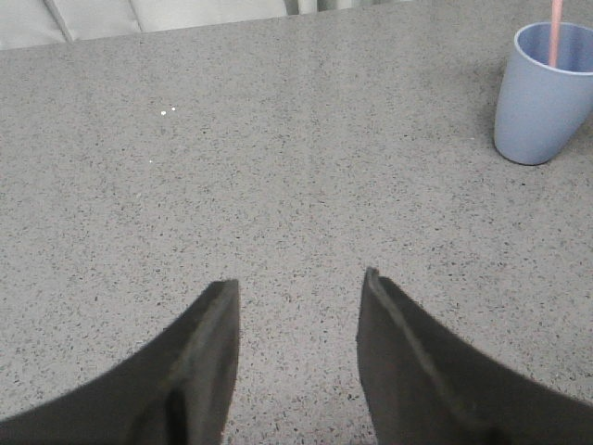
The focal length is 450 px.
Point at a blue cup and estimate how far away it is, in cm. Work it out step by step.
Location: (544, 101)
Edges: (541, 163), (549, 22)
Size in the image = √((549 - 541)² + (163 - 22)²) = 141 px
Actual size ≈ 12.0 cm
Distance from the camera = focal length · actual size / size in the image = 450 · 12.0 / 141 = 38.3 cm
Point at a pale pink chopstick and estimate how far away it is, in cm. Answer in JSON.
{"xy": [552, 51], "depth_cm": 39.7}
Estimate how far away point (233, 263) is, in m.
0.362
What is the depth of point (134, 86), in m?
0.529
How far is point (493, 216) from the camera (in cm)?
38.3
